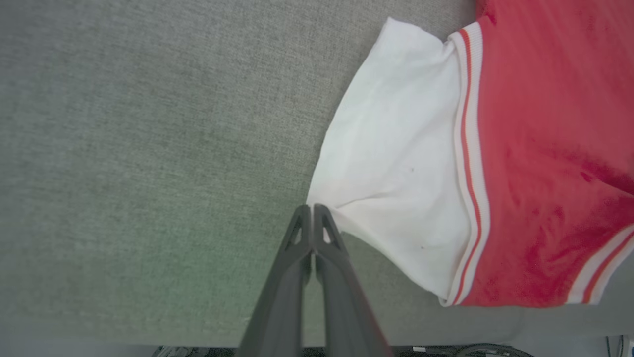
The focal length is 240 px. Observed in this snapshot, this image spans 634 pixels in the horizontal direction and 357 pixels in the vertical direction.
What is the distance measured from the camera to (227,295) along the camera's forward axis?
0.369 ft

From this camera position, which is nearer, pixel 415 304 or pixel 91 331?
pixel 91 331

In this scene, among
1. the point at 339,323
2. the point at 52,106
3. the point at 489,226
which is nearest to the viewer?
the point at 339,323

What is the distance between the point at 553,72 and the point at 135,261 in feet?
0.917

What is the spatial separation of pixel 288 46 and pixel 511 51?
146mm

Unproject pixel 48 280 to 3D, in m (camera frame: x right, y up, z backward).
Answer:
(-0.109, -0.045, -0.092)

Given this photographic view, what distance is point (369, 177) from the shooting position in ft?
0.398

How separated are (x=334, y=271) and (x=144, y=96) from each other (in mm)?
103

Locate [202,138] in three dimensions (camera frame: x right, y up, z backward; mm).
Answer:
(-50, 14, -105)

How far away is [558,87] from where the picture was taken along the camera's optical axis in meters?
0.168

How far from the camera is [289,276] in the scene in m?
0.065

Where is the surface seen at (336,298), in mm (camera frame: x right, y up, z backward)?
(5, -32, -61)

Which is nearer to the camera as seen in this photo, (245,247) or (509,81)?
(245,247)

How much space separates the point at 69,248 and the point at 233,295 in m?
0.070

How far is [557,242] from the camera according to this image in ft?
0.538

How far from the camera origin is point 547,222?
163 mm

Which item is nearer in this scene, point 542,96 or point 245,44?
point 245,44

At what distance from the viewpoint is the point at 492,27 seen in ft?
0.460

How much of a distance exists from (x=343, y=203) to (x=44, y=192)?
125 millimetres

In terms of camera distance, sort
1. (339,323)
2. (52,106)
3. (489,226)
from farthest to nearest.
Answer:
(489,226)
(52,106)
(339,323)

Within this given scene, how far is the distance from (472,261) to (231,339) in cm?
14.3

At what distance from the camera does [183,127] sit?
0.340 feet

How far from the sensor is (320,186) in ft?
0.382
